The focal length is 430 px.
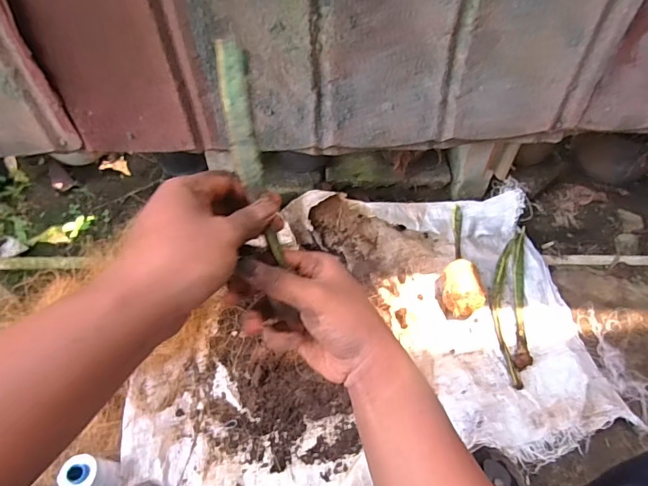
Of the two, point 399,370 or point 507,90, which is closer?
point 399,370

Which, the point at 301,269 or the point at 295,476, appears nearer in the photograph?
the point at 301,269

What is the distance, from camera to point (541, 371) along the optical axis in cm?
76.3

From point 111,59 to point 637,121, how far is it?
825mm

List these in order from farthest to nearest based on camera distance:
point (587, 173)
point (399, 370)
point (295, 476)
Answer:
point (587, 173) > point (295, 476) > point (399, 370)

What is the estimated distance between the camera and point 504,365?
2.531ft

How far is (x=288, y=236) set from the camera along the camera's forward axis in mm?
854

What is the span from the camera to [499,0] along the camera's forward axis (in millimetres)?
582

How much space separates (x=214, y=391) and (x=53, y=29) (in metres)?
0.569

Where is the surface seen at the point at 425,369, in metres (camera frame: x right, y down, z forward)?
(0.179, 0.223, 0.756)

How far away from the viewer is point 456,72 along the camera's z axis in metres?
0.651

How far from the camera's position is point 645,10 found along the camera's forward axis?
0.596 metres

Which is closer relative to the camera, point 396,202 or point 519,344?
point 519,344

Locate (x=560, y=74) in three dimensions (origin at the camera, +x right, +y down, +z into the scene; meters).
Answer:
(0.358, -0.254, 0.656)

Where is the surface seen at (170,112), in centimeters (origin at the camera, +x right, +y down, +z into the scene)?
(-23.1, -19.5, 66.5)

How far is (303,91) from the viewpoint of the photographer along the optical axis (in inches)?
25.66

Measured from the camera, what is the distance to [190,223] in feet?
0.885

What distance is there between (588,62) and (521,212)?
34.2cm

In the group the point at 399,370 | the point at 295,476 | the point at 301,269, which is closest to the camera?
the point at 399,370

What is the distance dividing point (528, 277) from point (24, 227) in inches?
39.33

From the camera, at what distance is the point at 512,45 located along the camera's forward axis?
0.628 m

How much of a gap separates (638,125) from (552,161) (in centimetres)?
23.5

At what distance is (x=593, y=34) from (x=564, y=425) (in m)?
0.600
